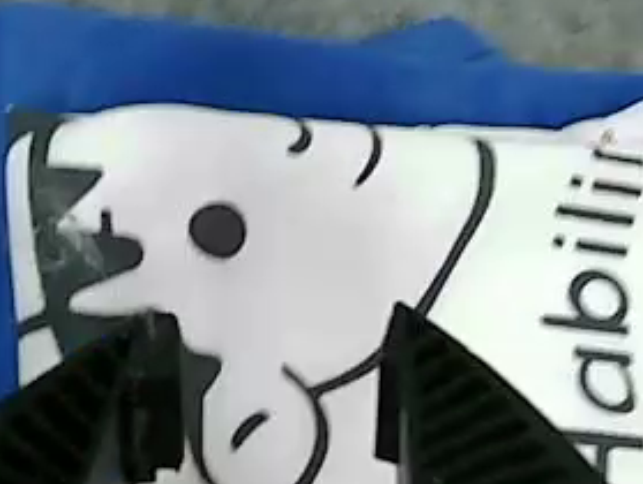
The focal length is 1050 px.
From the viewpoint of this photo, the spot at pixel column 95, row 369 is 116 millimeters away.
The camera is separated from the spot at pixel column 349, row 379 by 173 millimeters.
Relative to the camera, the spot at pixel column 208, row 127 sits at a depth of 177 millimeters.
